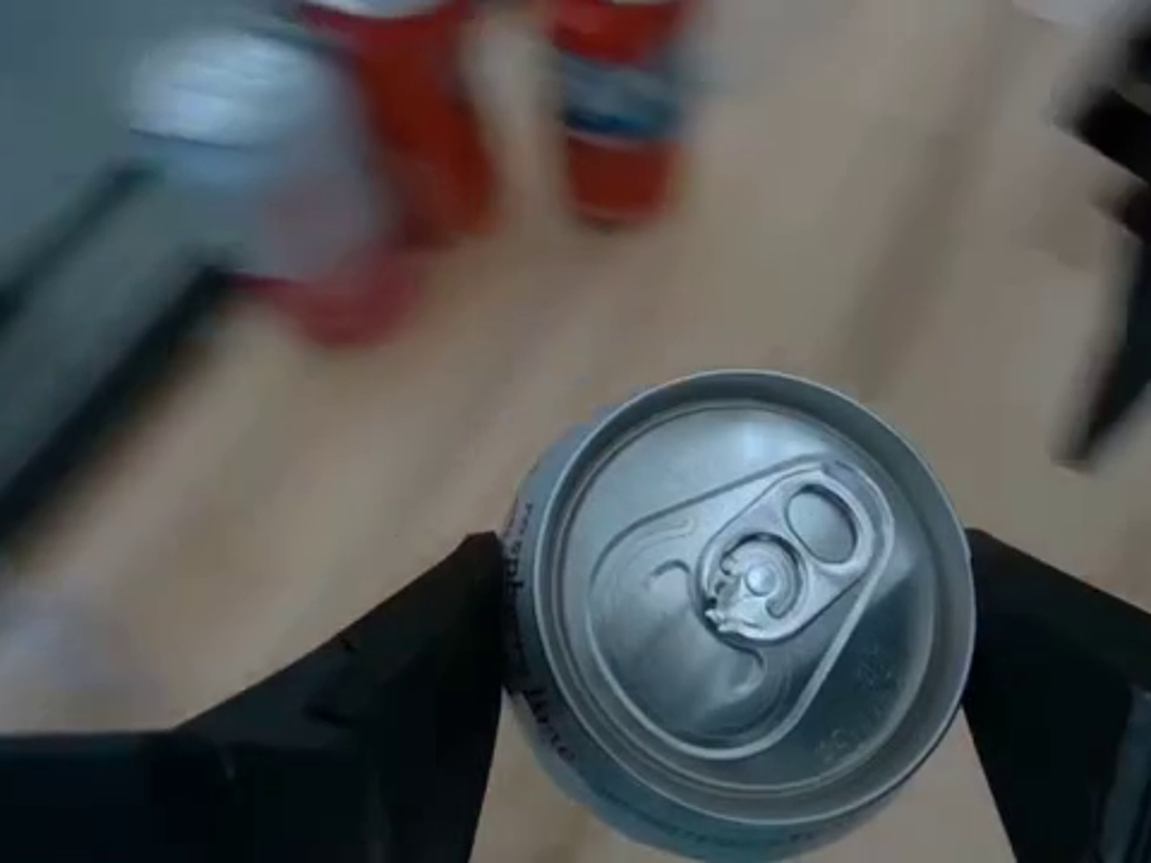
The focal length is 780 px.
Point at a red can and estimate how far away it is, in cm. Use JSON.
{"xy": [619, 39], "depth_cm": 27.0}
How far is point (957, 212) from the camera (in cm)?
37.4
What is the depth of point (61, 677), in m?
0.29
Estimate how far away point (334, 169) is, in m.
0.25
